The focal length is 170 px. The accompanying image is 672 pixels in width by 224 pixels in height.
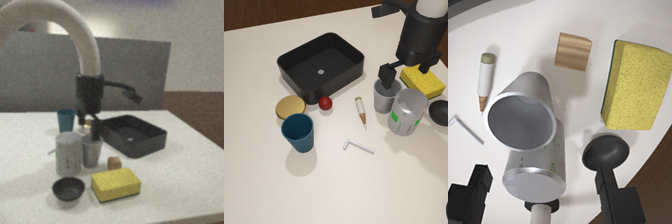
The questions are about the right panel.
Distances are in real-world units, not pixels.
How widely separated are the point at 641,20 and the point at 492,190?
1.525 feet

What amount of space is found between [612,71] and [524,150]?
0.465 ft

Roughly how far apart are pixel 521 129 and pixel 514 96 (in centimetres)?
5.2

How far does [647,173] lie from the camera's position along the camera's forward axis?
1.848 m

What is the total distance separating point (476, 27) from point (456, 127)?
0.181 metres

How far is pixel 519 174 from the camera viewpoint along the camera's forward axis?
0.160 m

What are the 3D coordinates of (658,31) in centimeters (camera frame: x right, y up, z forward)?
(13.3, 10.6, 18.4)

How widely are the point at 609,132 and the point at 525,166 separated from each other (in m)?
0.164

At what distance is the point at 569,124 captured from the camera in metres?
0.262

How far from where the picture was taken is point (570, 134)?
274 millimetres

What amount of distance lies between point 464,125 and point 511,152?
13.0 cm

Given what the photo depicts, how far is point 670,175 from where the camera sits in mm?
1932

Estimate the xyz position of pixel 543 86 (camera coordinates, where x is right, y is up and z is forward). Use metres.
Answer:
(-0.018, 0.028, 0.183)

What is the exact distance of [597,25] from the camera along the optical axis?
184 millimetres

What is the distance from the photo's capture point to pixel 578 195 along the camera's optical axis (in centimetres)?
37.9

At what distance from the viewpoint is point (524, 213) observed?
0.445 meters

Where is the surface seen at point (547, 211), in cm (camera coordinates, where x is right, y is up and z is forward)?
(-2.8, -23.8, 35.5)

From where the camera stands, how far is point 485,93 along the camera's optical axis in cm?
21.5
